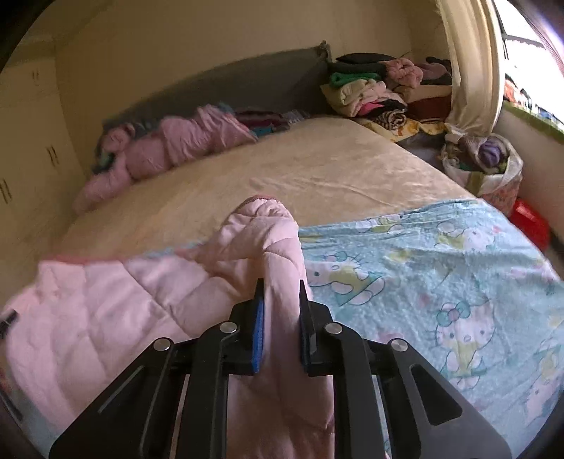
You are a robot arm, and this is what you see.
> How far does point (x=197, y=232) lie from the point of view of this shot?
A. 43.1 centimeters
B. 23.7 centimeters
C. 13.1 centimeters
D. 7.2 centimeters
A
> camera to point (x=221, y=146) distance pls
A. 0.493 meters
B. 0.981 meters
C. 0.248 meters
B
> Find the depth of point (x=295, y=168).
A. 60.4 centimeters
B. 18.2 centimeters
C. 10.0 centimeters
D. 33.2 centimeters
A
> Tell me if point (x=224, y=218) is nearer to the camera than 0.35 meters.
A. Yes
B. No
B
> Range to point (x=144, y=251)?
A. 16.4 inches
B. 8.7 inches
A
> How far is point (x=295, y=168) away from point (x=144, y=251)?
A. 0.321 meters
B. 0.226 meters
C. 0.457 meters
C
